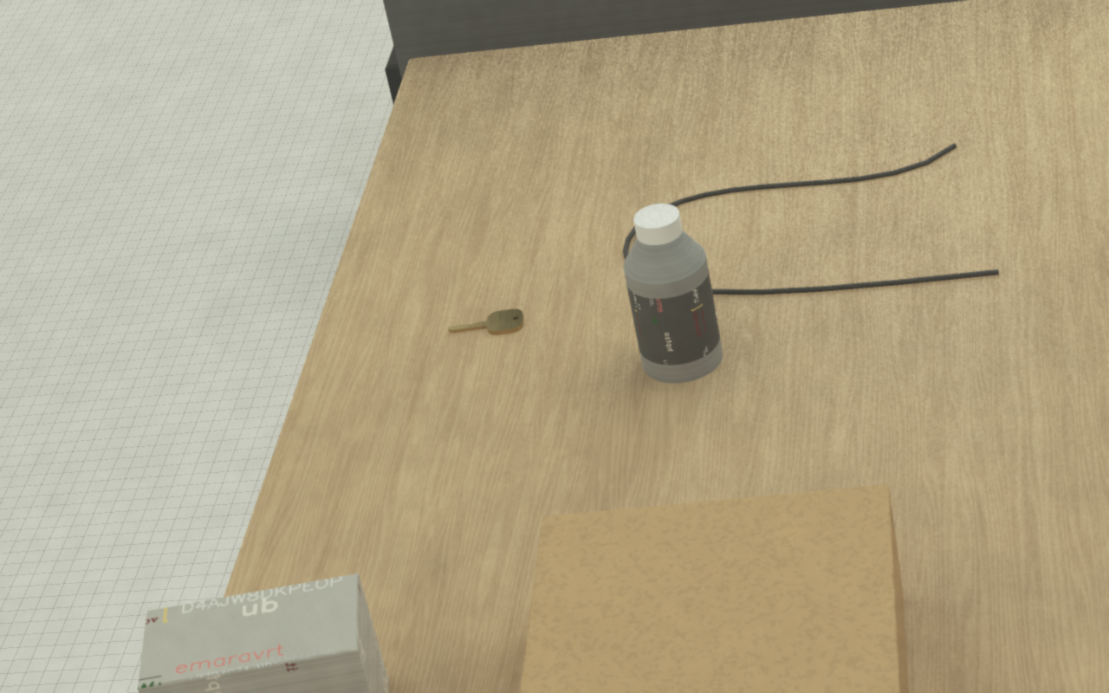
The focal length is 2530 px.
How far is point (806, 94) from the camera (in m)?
1.982
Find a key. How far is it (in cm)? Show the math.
Location: (496, 323)
Endpoints: (449, 329), (523, 319)
Span in the image = √((523 − 449)² + (329 − 319)²) = 75 px
Actual span ≈ 5.3 cm
Depth = focal length × actual span ÷ span in the image = 2530 × 5.3 ÷ 75 = 178.8 cm
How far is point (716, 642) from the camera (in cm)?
134.0
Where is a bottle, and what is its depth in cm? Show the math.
Location: (671, 299)
Endpoints: (654, 204), (686, 381)
Span in the image = √((686 − 654)² + (381 − 204)²) = 180 px
Actual span ≈ 12.2 cm
Depth = focal length × actual span ÷ span in the image = 2530 × 12.2 ÷ 180 = 171.5 cm
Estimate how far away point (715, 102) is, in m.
1.997
